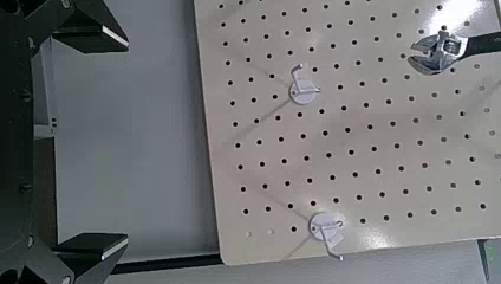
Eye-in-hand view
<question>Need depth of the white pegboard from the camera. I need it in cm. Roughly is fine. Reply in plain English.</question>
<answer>From where the picture was taken, the white pegboard is about 34 centimetres away.</answer>
